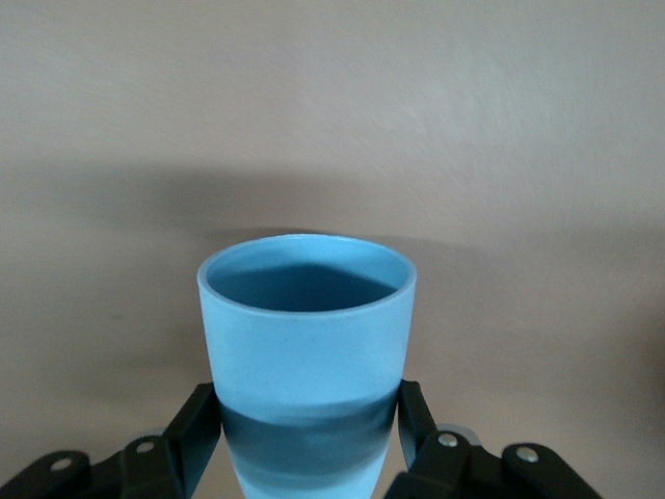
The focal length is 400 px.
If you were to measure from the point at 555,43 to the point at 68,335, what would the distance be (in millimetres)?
301

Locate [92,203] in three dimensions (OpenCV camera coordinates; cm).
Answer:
(-12.8, -2.5, 21.1)

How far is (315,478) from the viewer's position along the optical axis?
0.134 metres

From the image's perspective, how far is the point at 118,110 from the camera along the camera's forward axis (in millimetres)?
200

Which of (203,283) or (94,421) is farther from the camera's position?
(94,421)

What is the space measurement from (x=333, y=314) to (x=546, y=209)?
15.3 cm

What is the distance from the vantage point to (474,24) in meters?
0.189

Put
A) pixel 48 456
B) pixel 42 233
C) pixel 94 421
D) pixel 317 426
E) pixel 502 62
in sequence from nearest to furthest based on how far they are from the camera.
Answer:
pixel 48 456, pixel 317 426, pixel 502 62, pixel 42 233, pixel 94 421

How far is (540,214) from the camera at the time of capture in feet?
0.691

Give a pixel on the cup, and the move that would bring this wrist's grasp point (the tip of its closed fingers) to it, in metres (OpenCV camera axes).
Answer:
[308, 322], offset (0.003, -0.040, -0.052)

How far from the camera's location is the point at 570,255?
0.216 meters

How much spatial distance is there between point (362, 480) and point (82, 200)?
0.632ft

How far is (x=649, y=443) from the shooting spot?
0.243 meters

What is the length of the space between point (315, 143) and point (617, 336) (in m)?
0.201

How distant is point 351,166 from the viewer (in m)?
0.206

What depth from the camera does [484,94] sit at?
0.197 m

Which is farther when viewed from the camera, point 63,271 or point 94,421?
point 94,421

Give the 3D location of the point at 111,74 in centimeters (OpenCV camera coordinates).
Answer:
(-11.0, -8.7, 19.6)
